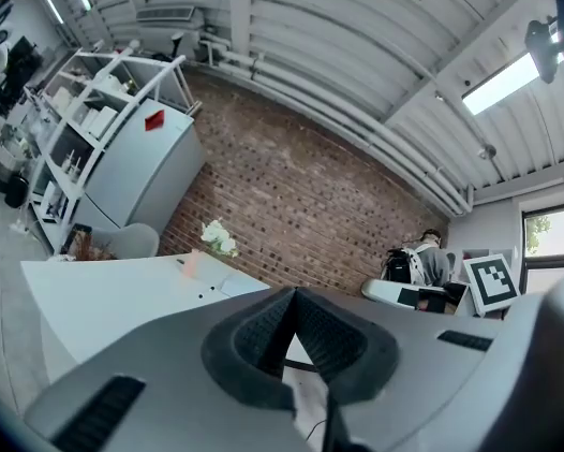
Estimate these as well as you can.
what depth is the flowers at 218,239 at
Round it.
Close to 28in.
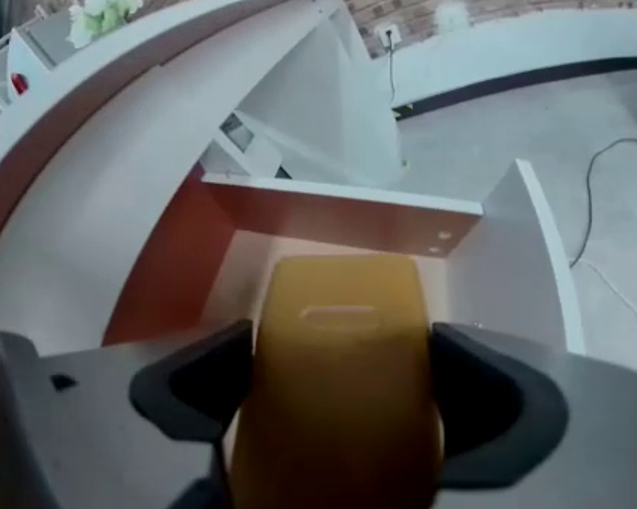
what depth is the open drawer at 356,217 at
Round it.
Close to 8in.
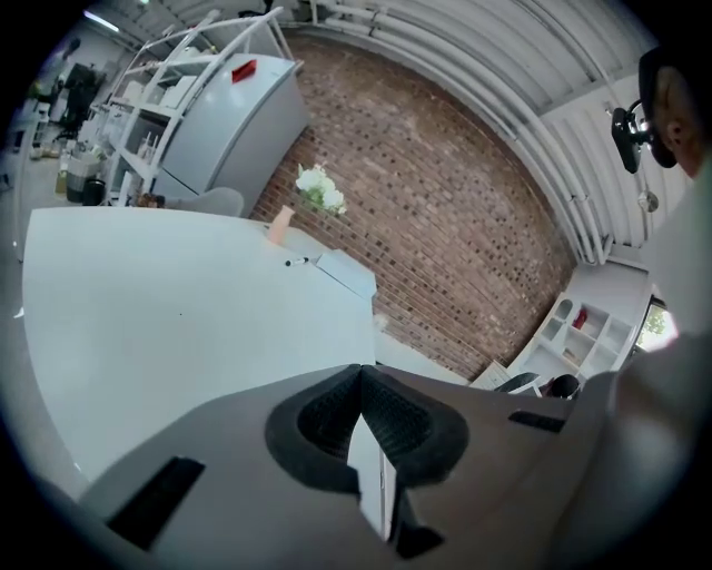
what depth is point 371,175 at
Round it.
Close to 46in.
